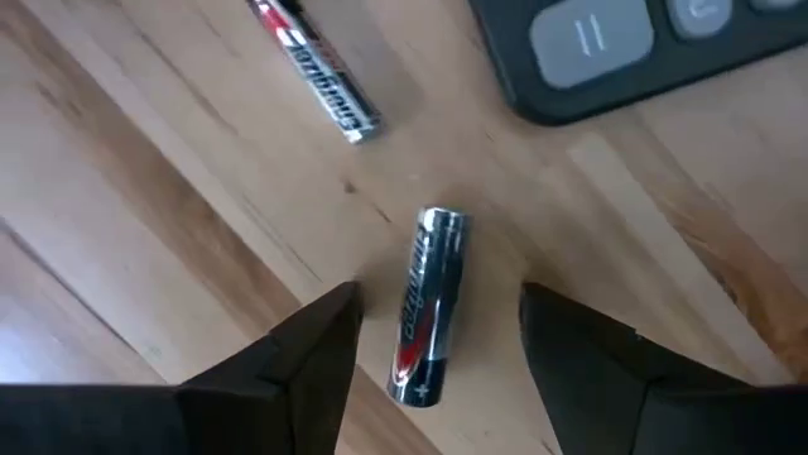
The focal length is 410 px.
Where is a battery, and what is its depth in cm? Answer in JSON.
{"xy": [442, 229], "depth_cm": 9.0}
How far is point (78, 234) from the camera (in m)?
0.10
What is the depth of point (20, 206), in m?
0.10
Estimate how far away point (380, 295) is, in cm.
10.6
